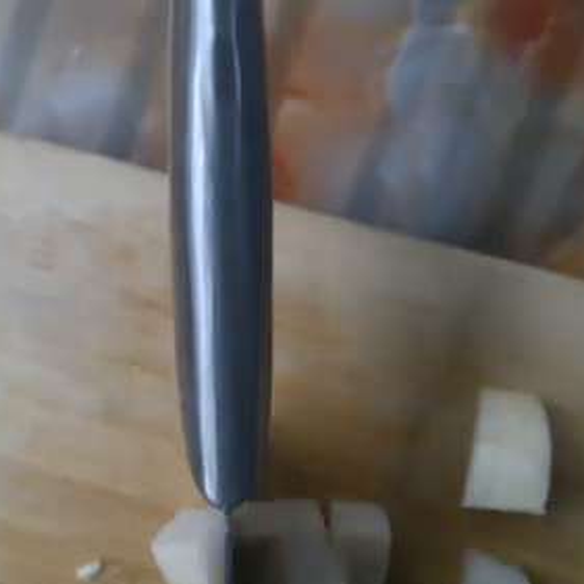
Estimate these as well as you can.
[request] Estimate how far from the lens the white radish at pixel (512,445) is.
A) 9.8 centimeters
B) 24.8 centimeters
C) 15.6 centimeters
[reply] B) 24.8 centimeters
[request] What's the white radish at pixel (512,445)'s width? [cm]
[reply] 2.0 centimeters
